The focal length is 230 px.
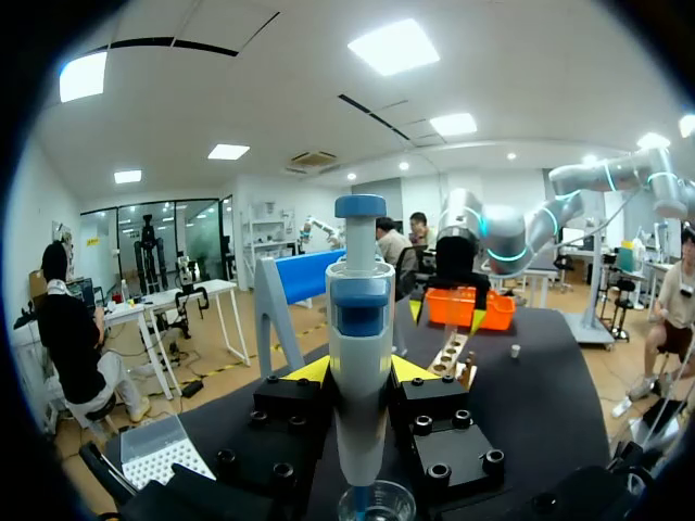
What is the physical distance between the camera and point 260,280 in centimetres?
30.5

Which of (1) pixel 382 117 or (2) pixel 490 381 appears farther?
(1) pixel 382 117

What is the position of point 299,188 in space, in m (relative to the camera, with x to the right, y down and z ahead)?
(-1.476, -2.084, 5.403)

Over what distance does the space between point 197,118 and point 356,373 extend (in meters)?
3.157

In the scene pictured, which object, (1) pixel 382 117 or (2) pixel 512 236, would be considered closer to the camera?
(2) pixel 512 236

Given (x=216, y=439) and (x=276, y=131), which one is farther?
(x=276, y=131)

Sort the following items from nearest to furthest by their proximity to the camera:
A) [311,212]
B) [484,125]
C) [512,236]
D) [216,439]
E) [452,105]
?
[216,439] → [512,236] → [452,105] → [484,125] → [311,212]

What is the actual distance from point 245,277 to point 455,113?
16.377 ft

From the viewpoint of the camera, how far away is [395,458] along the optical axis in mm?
238

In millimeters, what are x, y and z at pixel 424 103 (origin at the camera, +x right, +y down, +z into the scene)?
(796, -2026, 2163)

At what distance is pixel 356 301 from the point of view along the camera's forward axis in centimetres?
8.4

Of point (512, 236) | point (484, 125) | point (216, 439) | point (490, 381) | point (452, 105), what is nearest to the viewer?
point (216, 439)

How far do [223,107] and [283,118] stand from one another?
2.771 feet

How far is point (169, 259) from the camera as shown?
13.477ft

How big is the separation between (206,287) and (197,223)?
445.4 cm

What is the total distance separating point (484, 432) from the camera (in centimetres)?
25.1

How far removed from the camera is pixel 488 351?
492 mm

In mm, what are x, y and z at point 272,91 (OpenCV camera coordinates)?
(-887, -1856, 1720)

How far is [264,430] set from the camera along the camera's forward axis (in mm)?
65

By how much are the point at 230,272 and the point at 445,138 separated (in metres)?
5.899

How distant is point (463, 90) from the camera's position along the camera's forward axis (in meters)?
1.748

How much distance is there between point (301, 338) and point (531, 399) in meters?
2.331

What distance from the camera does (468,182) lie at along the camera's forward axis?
469.1cm
